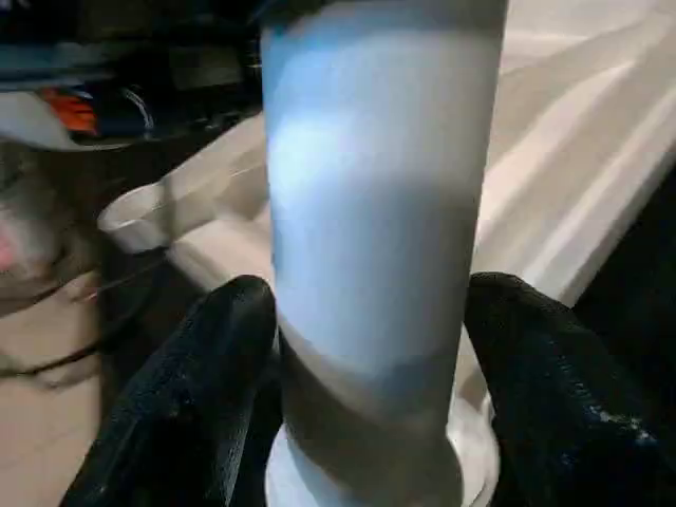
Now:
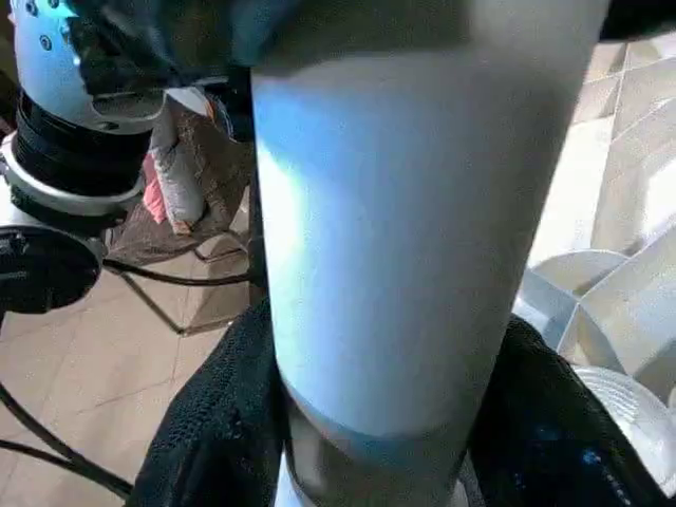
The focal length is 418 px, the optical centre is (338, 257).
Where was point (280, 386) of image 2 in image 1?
on the gripper
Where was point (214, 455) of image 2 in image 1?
on the gripper
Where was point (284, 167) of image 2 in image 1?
moved
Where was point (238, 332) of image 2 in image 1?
on the gripper
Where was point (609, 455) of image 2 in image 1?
on the gripper
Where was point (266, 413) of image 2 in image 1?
on the gripper
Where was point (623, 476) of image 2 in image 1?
on the gripper
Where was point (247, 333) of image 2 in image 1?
on the gripper
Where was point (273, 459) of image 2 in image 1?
on the gripper
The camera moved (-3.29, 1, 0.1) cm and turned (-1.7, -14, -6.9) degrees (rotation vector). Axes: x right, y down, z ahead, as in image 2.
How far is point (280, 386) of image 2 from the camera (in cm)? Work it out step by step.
Match in image 1: it moves with the camera, so can't triangulate
Depth ≈ 7.6 cm
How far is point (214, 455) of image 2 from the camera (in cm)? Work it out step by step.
Match in image 1: it moves with the camera, so can't triangulate
Depth ≈ 6.0 cm
